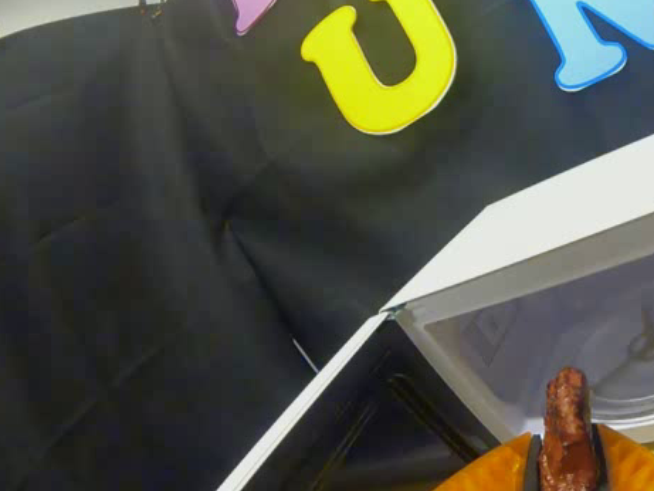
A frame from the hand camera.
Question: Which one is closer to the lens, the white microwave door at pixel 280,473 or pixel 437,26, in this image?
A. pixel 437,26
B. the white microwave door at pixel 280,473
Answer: B

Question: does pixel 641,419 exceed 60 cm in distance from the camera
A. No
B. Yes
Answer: A

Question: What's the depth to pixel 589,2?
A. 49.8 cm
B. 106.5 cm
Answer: A

